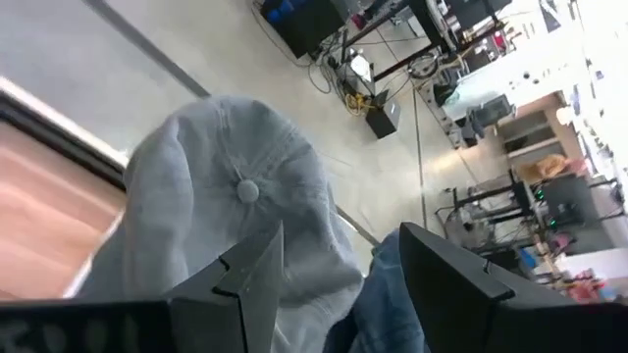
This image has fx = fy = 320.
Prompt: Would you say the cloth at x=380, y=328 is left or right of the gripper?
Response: Right

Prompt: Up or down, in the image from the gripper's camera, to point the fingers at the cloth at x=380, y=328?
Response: Down

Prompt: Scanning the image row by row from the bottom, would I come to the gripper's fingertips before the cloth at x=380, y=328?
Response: No

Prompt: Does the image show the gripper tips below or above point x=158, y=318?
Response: Above

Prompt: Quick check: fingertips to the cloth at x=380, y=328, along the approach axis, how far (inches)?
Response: Approximately 4.9 inches

